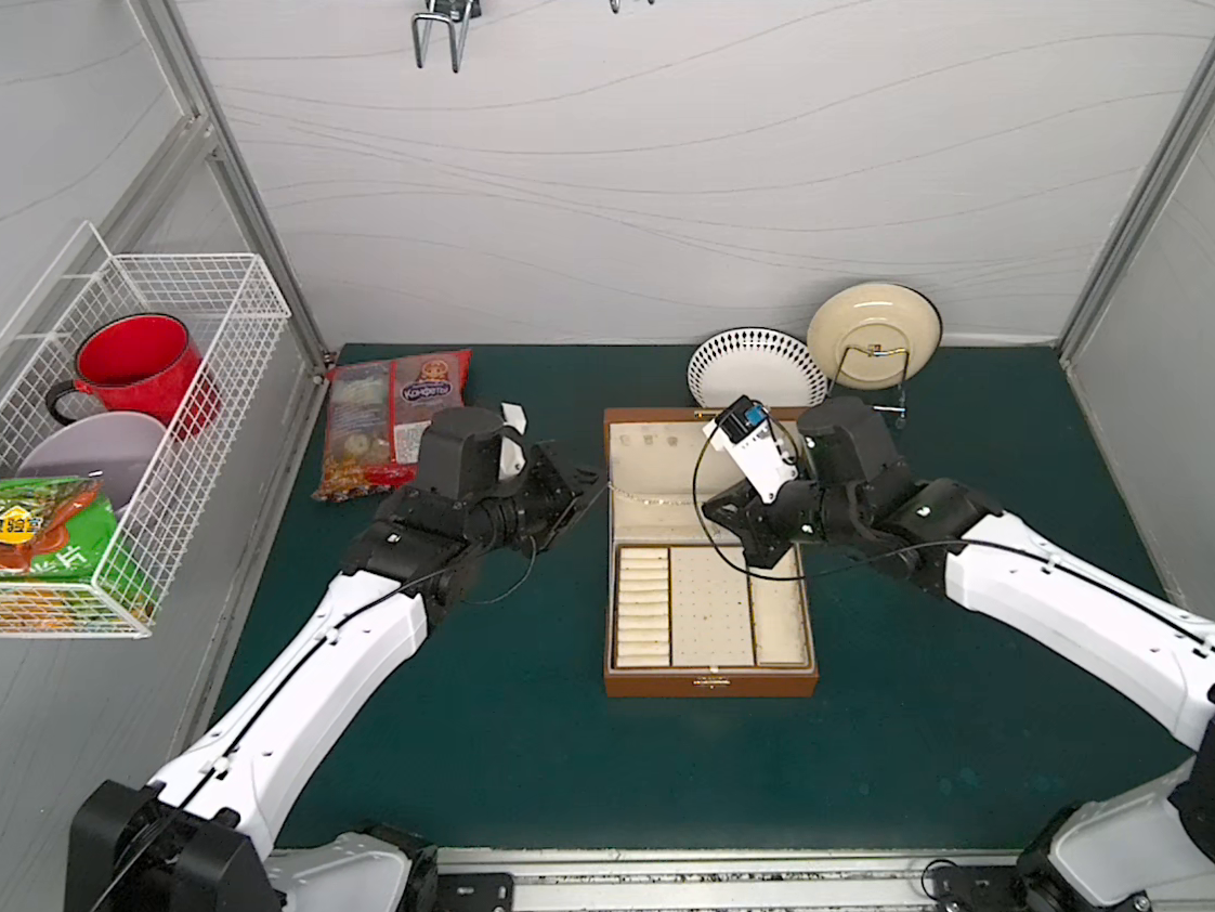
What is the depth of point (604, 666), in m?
0.854
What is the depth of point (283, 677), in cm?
47.9
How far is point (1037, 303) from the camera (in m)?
1.195
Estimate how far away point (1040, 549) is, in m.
0.547
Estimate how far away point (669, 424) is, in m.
0.886
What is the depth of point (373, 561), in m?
0.565
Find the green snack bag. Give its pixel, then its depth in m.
(46, 550), 0.546 m
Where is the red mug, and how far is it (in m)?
(138, 362), 0.663 m
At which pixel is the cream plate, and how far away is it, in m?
(867, 337), 1.055 m
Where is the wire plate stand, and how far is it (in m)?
(902, 412), 1.129 m
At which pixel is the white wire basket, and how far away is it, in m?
(64, 491), 0.558 m
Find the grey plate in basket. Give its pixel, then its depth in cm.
(126, 445), 64.6 cm
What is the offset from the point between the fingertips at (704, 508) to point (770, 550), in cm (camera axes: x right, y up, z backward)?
5.5, -2.8, 8.8
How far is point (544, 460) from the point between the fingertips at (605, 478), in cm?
10.8
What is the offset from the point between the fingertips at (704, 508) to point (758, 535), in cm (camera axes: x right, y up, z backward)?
4.3, -1.3, 9.9
